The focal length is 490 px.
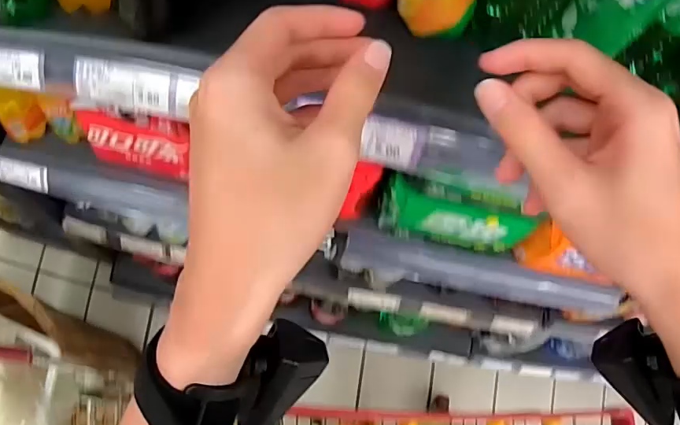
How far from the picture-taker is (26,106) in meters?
0.55

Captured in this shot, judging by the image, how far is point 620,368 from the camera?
21.9 cm

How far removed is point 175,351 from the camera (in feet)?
0.64

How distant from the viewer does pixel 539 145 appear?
187mm

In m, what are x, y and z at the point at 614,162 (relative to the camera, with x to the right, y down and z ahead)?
(0.109, -0.021, 0.172)

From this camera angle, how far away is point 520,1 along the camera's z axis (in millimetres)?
326

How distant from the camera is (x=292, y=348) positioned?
238 millimetres

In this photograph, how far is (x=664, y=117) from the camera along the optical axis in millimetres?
159

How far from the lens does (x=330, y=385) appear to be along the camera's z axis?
1269mm

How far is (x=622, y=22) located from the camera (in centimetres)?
29.9

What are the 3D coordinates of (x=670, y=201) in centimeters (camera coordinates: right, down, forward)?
(12.9, -0.6, 16.0)
